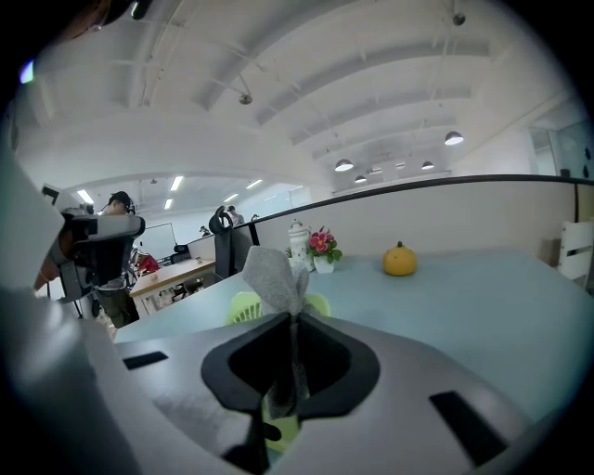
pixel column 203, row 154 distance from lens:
207.3 centimetres
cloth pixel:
column 273, row 274
